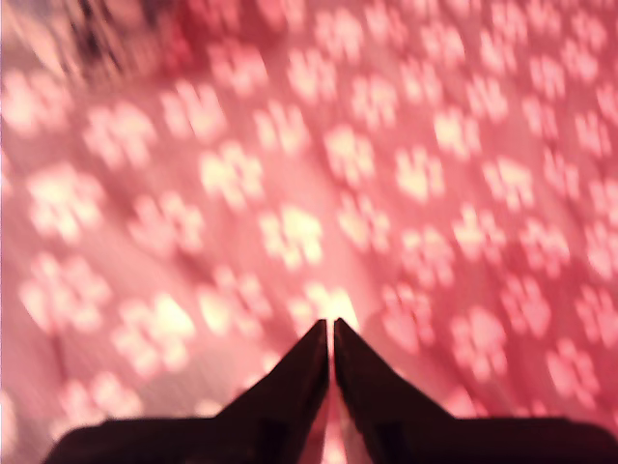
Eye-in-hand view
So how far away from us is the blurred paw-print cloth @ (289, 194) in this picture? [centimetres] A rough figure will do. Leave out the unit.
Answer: 24
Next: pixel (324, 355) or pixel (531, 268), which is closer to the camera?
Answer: pixel (324, 355)
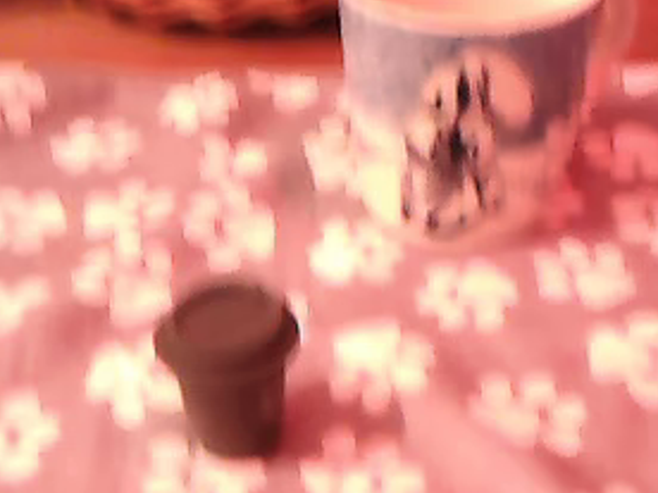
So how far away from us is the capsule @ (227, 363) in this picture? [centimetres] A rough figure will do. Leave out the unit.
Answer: 26
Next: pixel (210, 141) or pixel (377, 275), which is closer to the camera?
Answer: pixel (377, 275)
